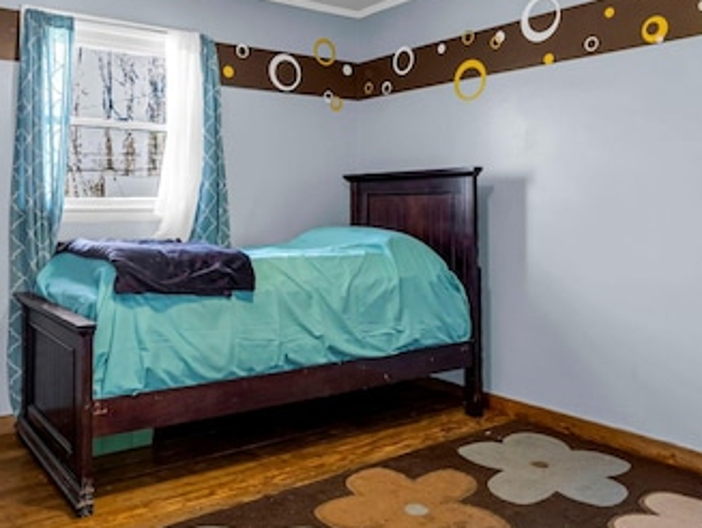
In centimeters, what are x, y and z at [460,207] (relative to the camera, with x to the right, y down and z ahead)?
(58, -31, 371)

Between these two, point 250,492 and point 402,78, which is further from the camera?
point 402,78

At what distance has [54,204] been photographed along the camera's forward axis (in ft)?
11.0

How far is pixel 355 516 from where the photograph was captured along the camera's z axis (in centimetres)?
254

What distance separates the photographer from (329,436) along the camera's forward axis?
3415 mm

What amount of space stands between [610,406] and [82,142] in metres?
2.99

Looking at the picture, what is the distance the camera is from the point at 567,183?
137 inches

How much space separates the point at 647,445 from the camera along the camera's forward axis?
10.6 feet

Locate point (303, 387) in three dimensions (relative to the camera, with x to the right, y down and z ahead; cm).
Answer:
(-21, 53, 309)

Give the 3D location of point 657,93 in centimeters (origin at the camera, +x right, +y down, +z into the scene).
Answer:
(137, -77, 310)

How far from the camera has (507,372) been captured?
3847 mm

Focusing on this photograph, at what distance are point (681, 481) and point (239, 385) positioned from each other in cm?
183

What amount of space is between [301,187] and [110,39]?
147 centimetres

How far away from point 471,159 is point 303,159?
1.12 metres

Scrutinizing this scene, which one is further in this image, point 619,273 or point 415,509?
point 619,273

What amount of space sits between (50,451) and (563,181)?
2.66m

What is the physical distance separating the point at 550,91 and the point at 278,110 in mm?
1682

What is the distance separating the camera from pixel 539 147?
360 cm

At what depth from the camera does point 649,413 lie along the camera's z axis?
3.22 meters

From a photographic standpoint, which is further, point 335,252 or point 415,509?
point 335,252

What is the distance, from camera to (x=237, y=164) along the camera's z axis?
414 centimetres

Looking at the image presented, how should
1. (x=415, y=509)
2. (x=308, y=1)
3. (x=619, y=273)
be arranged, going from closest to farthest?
(x=415, y=509), (x=619, y=273), (x=308, y=1)

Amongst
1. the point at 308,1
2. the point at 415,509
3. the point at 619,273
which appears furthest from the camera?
the point at 308,1
